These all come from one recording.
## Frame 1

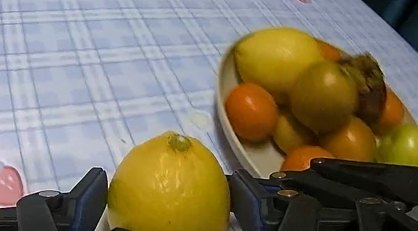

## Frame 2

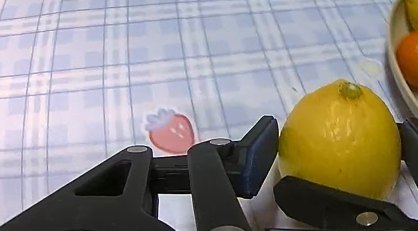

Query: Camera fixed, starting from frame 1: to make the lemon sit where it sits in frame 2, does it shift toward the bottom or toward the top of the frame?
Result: toward the top
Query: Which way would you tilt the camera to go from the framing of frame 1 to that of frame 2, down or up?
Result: down
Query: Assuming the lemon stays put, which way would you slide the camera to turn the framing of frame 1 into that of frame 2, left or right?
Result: left
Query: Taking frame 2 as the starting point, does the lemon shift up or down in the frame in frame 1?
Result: down
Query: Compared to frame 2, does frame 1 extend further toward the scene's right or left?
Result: right
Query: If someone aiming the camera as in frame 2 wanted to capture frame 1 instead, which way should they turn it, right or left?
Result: right
